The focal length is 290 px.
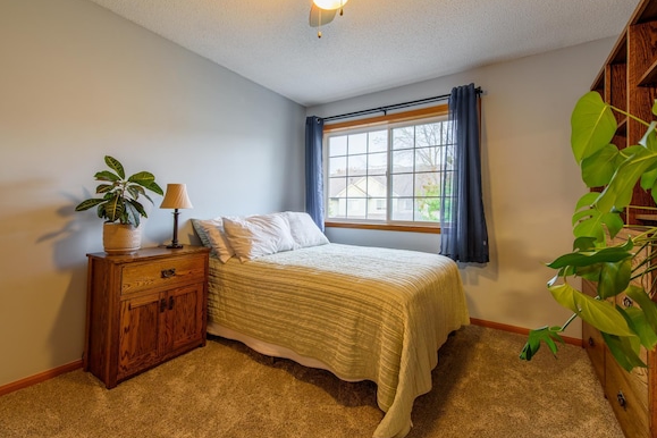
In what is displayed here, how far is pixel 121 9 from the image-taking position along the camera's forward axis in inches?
82.4

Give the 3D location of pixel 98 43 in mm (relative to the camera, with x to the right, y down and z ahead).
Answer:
(-1626, -1233, 2039)

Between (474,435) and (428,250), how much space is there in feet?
6.20

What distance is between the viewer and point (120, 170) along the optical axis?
1916mm

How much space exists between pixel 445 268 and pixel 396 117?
1.86 metres

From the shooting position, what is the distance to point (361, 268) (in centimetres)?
205

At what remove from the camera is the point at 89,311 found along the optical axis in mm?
1874

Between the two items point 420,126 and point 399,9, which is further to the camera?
point 420,126

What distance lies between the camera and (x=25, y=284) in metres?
1.71

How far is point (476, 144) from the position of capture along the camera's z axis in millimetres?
2796

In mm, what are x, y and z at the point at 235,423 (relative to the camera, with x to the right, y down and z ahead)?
(-481, 1057, 1466)

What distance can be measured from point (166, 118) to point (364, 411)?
2605 millimetres

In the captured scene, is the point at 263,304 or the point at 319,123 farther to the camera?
the point at 319,123

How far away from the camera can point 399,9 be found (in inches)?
82.6

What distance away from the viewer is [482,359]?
222cm

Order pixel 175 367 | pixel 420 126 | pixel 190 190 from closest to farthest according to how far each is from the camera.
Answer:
pixel 175 367
pixel 190 190
pixel 420 126

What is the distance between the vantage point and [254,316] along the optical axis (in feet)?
6.82

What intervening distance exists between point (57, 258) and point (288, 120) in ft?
8.99

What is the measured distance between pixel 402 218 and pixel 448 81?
148 centimetres

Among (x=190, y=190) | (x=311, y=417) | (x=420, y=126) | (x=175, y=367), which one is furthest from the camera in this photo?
(x=420, y=126)

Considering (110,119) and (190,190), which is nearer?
(110,119)

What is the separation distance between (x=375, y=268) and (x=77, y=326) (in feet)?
6.85

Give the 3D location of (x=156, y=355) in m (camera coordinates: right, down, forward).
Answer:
(-1.18, 0.94, 1.94)
